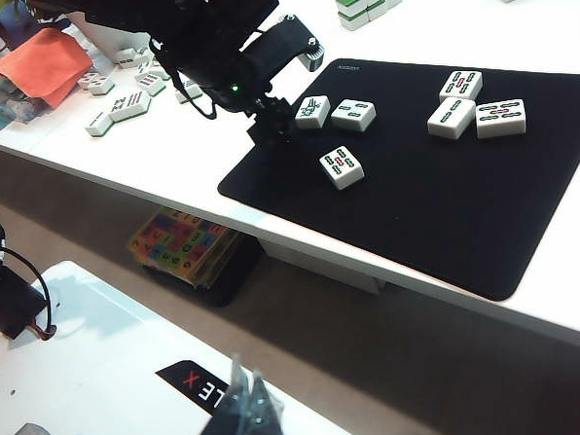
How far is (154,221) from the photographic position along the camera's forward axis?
1537mm

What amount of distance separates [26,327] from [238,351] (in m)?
0.837

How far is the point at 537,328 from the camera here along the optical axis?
0.342 metres

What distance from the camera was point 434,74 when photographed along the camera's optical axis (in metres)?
0.561

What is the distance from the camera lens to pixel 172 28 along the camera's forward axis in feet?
1.317

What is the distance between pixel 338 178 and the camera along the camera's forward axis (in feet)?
1.548

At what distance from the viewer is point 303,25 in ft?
1.572

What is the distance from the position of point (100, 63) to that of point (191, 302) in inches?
30.96

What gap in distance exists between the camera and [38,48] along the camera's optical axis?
939 millimetres

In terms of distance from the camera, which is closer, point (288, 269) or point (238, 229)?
point (238, 229)

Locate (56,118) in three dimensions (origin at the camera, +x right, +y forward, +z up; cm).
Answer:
(-48.1, 91.7, 20.5)

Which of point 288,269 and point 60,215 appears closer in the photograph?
point 288,269

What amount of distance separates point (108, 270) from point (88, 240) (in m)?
0.254

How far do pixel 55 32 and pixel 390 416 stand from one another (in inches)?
45.17

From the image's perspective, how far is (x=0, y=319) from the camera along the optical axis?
491 mm

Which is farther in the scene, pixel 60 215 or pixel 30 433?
pixel 60 215

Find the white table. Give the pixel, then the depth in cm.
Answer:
(576, 303), 33.0 cm

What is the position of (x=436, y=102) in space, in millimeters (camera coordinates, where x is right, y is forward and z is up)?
(174, 525, 136)
